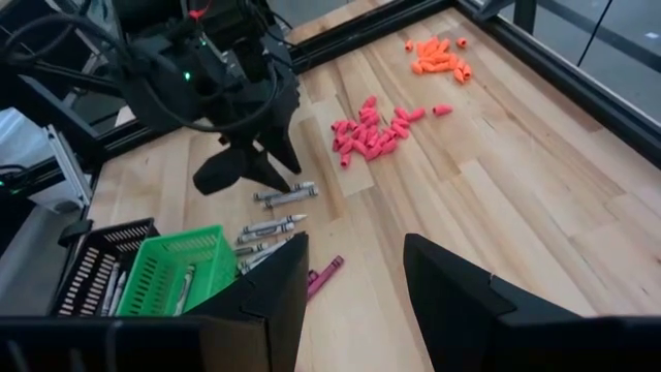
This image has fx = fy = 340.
Prompt: In the real world, how wide is the slatted green basket? A rough figure will do.
Response: It's about 0.08 m across.

Prompt: The slatted green basket — real length? A rough figure will do.
Response: It's 0.12 m long.

Prompt: Please report the distance between the lens and the grey crayon at pixel column 306, row 192. A rough figure will do.
Response: Close to 0.44 m.

Prompt: Find the distance between the slatted green basket and the camera. A rough figure will do.
Response: It's 0.40 m away.

